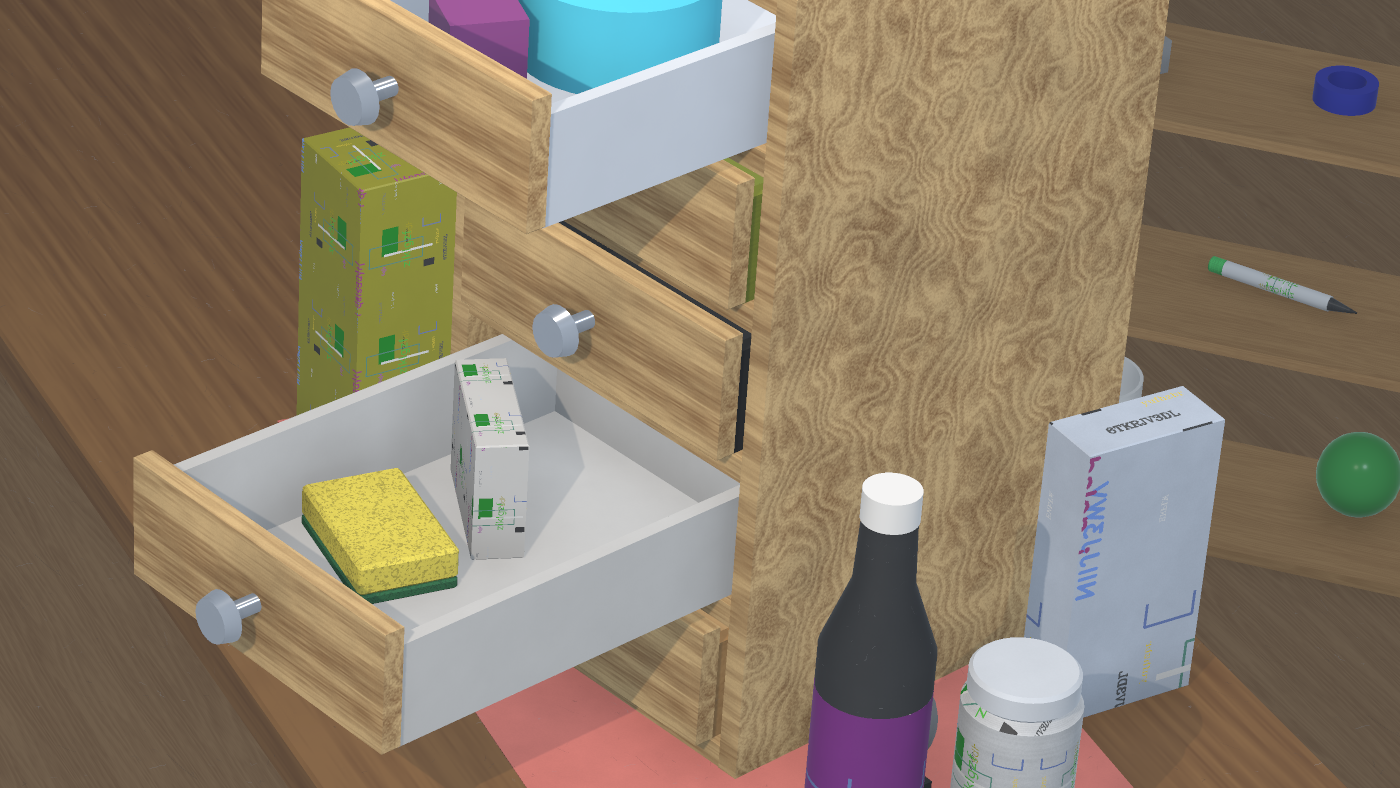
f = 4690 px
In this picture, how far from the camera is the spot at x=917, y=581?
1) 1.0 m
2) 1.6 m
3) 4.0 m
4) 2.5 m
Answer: 4) 2.5 m
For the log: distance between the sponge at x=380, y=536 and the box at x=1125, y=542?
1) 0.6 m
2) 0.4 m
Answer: 2) 0.4 m
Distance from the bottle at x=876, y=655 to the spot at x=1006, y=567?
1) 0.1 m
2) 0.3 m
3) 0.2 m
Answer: 2) 0.3 m
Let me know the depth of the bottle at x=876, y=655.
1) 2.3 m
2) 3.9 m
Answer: 1) 2.3 m
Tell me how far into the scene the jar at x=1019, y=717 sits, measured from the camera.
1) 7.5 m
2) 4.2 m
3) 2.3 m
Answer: 3) 2.3 m
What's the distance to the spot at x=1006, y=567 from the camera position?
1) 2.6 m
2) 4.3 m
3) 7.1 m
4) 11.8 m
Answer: 1) 2.6 m
